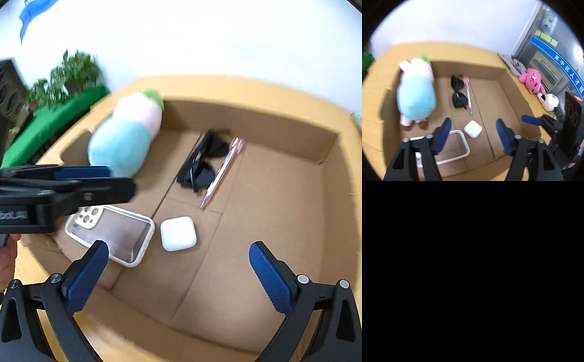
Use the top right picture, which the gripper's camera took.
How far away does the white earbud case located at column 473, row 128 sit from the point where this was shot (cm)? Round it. 22 centimetres
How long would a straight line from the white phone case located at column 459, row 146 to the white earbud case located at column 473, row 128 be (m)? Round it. 0.06 metres
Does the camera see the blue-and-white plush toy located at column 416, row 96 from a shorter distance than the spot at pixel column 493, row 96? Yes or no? Yes
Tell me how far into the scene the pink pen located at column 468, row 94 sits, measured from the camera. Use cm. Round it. 31 centimetres
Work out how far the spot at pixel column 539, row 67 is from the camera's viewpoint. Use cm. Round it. 67 centimetres
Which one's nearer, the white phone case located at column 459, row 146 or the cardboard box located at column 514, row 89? The white phone case
